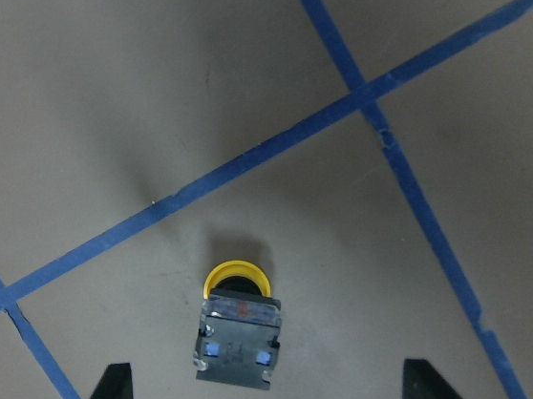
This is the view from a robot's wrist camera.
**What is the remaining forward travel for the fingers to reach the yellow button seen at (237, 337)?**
~3.7 centimetres.

